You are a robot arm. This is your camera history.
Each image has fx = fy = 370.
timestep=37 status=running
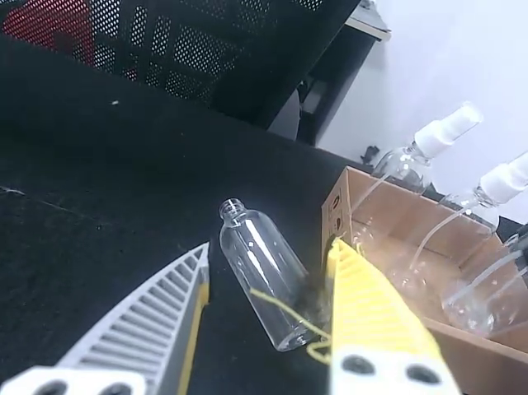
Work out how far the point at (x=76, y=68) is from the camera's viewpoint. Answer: 40.7 centimetres.
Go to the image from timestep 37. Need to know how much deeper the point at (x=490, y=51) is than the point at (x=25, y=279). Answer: 103.1 centimetres.
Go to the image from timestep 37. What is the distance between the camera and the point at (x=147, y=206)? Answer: 28.9 centimetres.
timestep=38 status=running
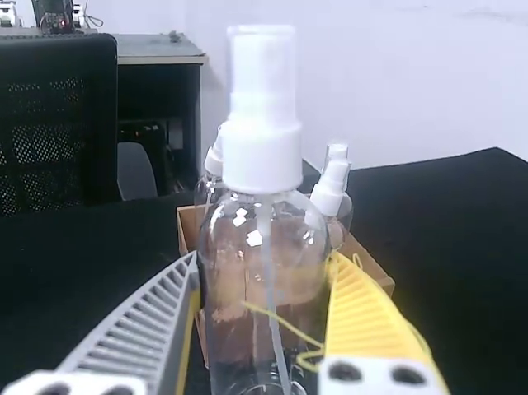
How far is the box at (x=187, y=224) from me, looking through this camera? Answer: 37.3 centimetres.
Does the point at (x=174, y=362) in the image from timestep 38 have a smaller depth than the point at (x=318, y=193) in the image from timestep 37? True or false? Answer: True.
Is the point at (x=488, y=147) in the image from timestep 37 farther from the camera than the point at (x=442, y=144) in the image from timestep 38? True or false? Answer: True.
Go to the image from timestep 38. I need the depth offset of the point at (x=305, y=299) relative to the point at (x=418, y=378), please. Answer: 3.5 centimetres.
